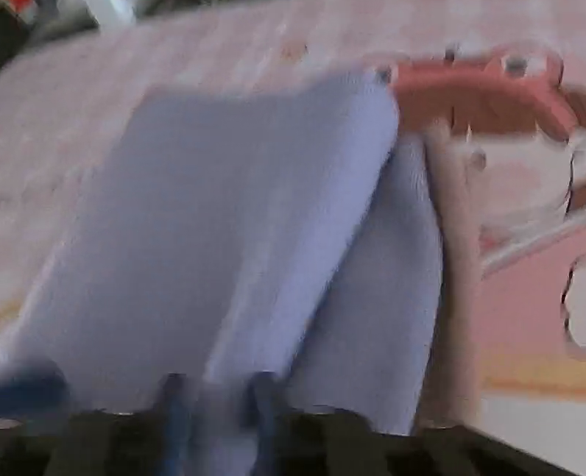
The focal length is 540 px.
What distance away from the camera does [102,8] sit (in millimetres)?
536

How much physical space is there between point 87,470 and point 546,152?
0.823 feet

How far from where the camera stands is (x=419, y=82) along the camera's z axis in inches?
12.47

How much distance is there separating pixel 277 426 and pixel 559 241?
0.560ft

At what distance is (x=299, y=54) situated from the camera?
37.9cm

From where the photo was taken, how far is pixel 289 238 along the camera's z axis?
0.544 ft

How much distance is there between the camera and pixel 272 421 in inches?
3.97

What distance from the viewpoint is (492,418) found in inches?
7.11

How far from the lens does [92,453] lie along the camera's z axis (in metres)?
0.075

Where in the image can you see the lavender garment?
(234, 222)

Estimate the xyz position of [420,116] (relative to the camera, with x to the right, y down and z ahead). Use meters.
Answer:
(0.072, -0.067, 0.296)

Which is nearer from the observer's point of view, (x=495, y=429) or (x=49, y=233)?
(x=495, y=429)

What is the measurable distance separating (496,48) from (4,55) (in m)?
0.603

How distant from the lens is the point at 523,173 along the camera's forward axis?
0.247 meters

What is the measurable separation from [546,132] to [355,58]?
0.478 feet

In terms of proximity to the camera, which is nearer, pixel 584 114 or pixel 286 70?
pixel 584 114

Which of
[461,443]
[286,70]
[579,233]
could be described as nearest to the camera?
[461,443]

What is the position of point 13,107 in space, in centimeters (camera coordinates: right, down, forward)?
(-28.5, -13.9, 50.7)
